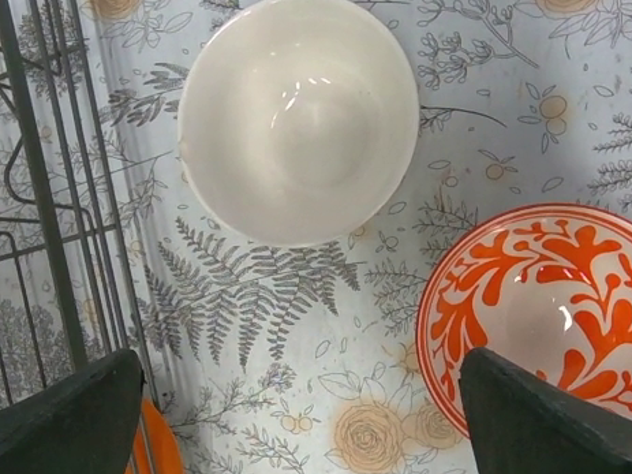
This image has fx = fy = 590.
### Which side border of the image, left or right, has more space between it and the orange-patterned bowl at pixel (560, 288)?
left

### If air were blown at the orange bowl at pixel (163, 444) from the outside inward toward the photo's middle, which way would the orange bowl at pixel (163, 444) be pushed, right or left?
right

